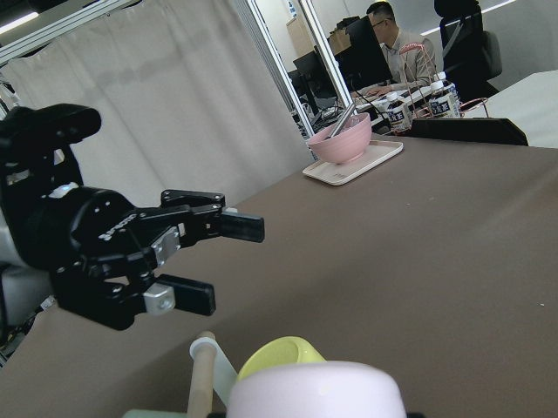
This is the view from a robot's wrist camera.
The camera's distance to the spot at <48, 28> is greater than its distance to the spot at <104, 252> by 143.4 centimeters.
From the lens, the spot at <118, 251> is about 28.0 centimeters away.
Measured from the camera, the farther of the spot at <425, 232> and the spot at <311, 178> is the spot at <311, 178>.
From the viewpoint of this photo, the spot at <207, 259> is 98.1 centimeters away.
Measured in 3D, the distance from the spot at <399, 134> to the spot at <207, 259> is 67.8 centimeters.
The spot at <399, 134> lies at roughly 121.1 centimeters from the camera.
